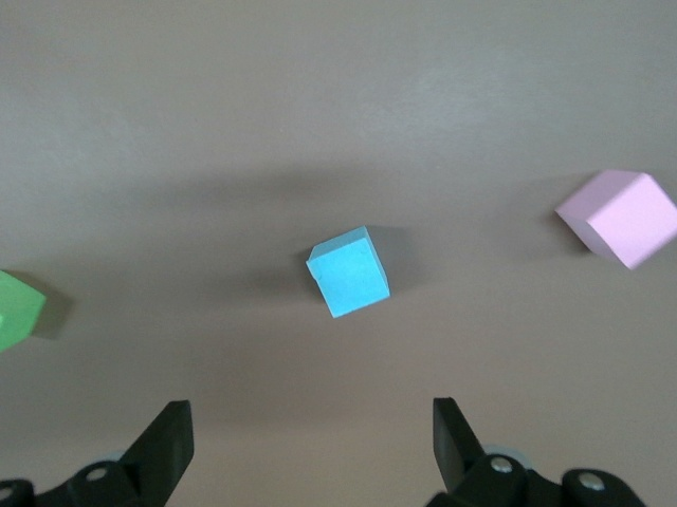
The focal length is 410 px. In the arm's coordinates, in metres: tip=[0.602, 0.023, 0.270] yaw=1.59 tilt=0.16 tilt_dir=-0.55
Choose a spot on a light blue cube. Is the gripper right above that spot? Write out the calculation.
Light blue cube: pixel (349, 273)
Where the gripper would land: (347, 261)
Error right in the picture ≈ 0.002 m
Error up in the picture ≈ -0.012 m
Picture right, in the arm's axes = (cos(yaw), sin(yaw)) = (cos(1.59), sin(1.59)) = (-0.019, 1.000)
Picture up, in the arm's axes = (-sin(yaw), cos(yaw)) = (-1.000, -0.019)
Move = error right × picture right + error up × picture up = 0.002 × (-0.019, 1.000) + (-0.012) × (-1.000, -0.019) = (0.012, 0.002) m
Goal = tip + move = (0.602, 0.023) + (0.012, 0.002) = (0.614, 0.025) m
Distance to move = √(0.012² + 0.002²) = 0.012 m
Lined up (within 0.02 m)? 0.012 < 0.02, so yes
